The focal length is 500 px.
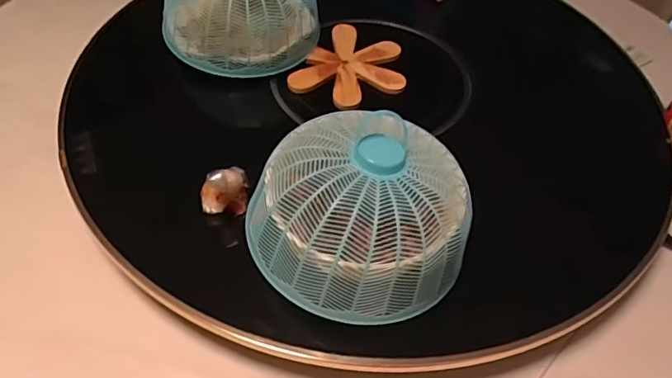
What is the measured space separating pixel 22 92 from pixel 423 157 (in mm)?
577

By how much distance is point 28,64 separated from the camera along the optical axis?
73.1 cm

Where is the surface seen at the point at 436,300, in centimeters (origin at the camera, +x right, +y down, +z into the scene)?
(9.1, 10.1, 45.1)

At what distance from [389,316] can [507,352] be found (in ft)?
0.397

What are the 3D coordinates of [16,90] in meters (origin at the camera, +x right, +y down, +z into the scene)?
(-0.449, -0.138, 0.696)

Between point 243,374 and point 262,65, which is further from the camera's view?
point 262,65

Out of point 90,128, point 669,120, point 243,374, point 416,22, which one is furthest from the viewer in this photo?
point 416,22

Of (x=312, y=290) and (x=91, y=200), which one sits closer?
(x=312, y=290)

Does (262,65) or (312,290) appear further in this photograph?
(262,65)

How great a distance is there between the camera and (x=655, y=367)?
0.509m

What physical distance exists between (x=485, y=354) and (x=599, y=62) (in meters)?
0.490

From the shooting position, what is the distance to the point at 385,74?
2.167 feet

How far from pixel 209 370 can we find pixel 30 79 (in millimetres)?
510

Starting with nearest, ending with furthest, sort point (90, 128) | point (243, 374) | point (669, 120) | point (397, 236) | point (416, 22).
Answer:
point (397, 236), point (243, 374), point (90, 128), point (669, 120), point (416, 22)

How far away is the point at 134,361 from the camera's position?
0.485m

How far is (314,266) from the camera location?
0.408m

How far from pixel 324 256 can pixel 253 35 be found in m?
0.381

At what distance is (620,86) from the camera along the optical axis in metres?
0.696

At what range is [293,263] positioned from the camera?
0.418 metres

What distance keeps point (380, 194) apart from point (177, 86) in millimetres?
400

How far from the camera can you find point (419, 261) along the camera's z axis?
1.319 ft

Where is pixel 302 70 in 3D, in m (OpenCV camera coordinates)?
(-0.045, -0.159, 0.664)

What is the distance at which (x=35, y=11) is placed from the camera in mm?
823
